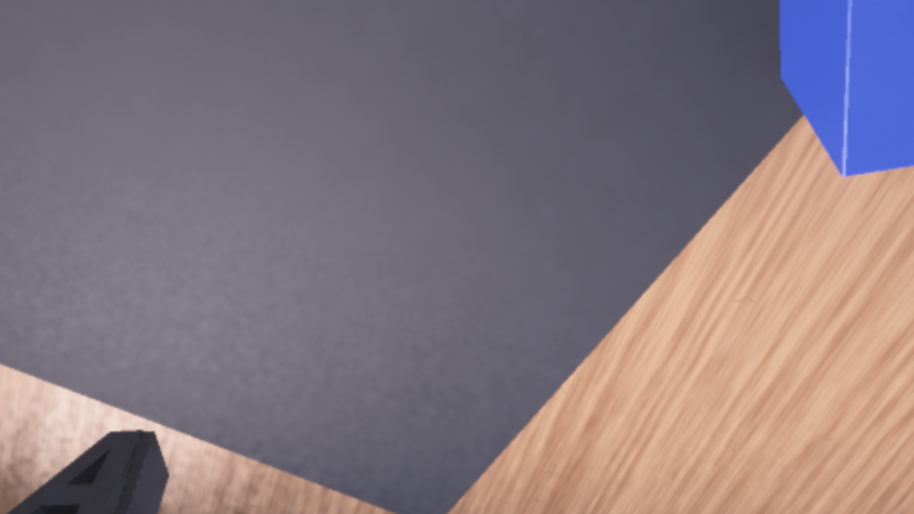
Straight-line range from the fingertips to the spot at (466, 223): 17.9 cm.
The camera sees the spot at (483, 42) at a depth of 26.8 cm.
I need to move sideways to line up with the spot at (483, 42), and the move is 0.8 cm left.
